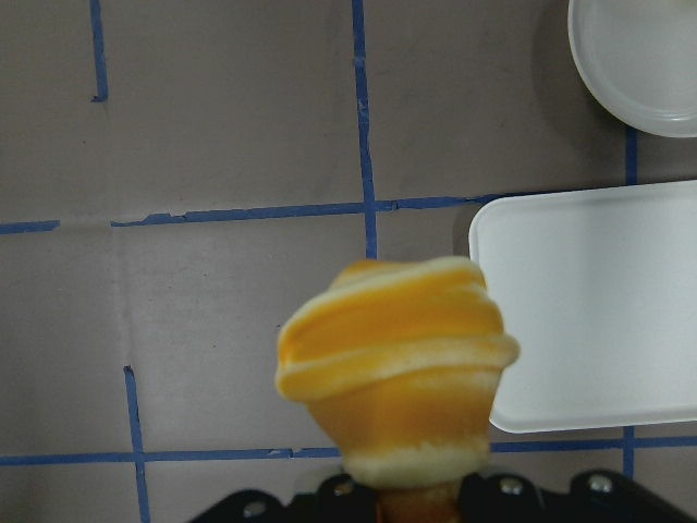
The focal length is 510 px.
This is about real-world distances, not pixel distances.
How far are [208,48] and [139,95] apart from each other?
0.078 meters

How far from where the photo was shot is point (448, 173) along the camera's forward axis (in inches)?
18.30

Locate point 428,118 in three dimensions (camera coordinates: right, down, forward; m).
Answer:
(0.071, -0.130, 0.460)

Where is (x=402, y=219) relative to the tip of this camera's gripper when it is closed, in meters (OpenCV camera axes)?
(0.036, -0.097, 0.312)

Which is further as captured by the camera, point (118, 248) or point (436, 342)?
point (118, 248)

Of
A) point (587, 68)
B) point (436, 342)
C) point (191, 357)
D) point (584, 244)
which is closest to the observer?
point (436, 342)

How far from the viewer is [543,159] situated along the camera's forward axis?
1.504 feet

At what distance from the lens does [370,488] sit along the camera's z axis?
114mm

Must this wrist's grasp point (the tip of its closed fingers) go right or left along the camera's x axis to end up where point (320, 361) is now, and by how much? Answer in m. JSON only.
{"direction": "left", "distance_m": 0.018}

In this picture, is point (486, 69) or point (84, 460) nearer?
point (486, 69)

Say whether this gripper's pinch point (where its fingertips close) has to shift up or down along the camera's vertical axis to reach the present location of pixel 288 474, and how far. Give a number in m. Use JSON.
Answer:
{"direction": "down", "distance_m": 0.155}

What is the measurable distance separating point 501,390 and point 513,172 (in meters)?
0.205

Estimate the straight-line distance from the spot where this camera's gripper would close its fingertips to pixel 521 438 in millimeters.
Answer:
378

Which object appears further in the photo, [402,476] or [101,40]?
[101,40]

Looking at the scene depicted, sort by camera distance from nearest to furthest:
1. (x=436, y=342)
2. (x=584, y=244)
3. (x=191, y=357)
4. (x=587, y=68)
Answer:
(x=436, y=342), (x=587, y=68), (x=584, y=244), (x=191, y=357)

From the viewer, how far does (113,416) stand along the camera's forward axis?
1.674ft

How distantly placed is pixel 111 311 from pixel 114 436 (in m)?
0.130

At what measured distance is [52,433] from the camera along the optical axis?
0.516 m

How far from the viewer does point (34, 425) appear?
1.695 feet

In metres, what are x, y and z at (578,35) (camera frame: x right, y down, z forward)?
(0.195, -0.193, 0.432)

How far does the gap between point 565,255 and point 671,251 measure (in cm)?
9.5

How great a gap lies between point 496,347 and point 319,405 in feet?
0.136

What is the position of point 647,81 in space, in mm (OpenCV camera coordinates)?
(259, -158, 440)

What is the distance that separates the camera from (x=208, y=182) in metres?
0.478

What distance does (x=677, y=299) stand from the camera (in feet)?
1.520

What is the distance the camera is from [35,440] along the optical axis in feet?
1.701

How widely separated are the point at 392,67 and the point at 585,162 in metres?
0.194
